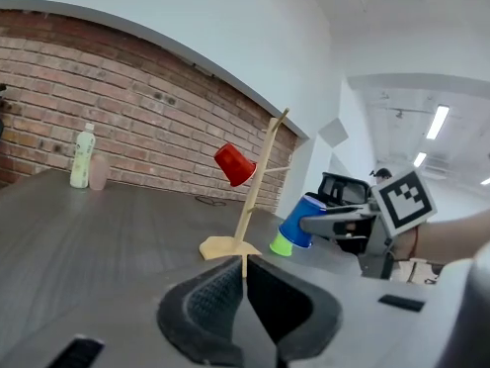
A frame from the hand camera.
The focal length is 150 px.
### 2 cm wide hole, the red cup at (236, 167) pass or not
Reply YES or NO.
NO.

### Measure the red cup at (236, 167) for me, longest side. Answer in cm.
Approx. 8 cm.

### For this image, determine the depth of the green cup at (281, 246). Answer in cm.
Approx. 42 cm.

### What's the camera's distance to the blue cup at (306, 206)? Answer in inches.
Approx. 9 in.

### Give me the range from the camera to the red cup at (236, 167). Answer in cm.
Approx. 30 cm.

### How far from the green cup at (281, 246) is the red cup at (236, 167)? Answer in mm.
Approx. 288 mm.

